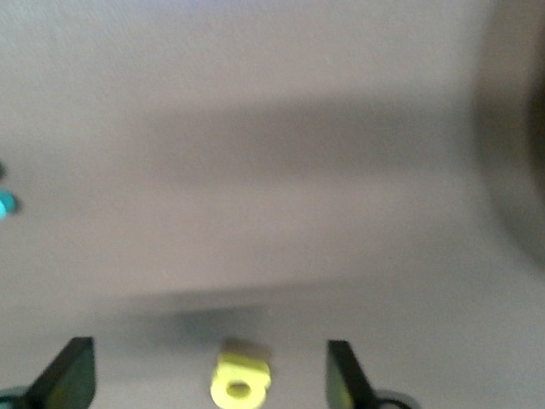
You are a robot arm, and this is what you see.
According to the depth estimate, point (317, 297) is 19 cm from the camera.
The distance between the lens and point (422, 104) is 17 cm.
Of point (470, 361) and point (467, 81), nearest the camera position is point (467, 81).
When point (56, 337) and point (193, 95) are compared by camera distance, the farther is point (56, 337).
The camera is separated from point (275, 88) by 16 cm.
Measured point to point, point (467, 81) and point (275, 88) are 7 cm apart.
